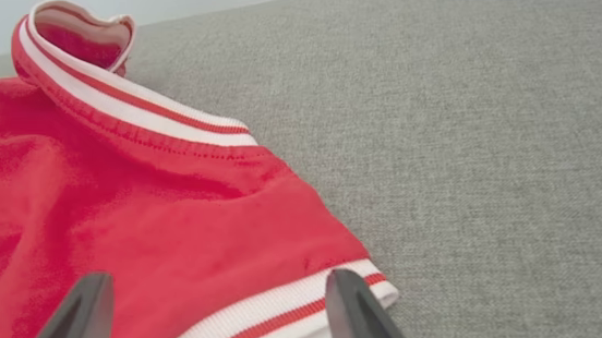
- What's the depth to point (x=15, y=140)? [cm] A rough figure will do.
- 20cm
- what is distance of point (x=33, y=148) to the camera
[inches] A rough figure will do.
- 8in
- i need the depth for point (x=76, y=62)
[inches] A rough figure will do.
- 8in
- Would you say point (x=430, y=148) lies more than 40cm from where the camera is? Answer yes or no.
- no
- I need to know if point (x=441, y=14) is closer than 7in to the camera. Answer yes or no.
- no
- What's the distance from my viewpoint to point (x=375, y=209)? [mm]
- 174mm
